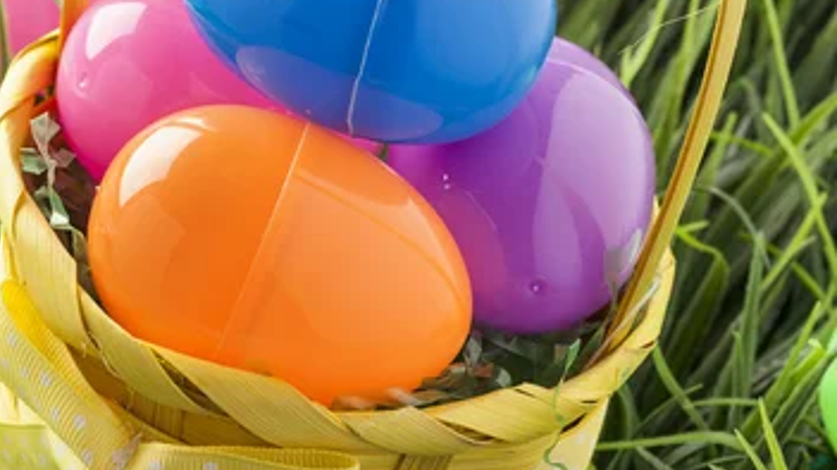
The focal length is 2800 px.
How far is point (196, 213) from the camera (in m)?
0.43
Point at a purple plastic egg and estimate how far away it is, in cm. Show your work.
Position in the image: (547, 196)
Endpoints: (501, 330), (592, 58)
Apparent size = √((592 − 501)² + (330 − 58)²) = 287 px
Real size ≈ 4.7 cm
Distance = focal length × real size / apparent size = 2800 × 4.7 / 287 = 45.9 cm
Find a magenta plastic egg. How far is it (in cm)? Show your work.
Position in the image: (139, 70)
Endpoints: (56, 99), (208, 48)
Apparent size = √((208 − 56)² + (99 − 48)²) = 160 px
Real size ≈ 2.7 cm
Distance = focal length × real size / apparent size = 2800 × 2.7 / 160 = 47.3 cm
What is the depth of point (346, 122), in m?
0.44
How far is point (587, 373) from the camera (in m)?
0.44
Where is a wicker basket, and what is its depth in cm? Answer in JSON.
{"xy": [249, 454], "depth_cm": 42.9}
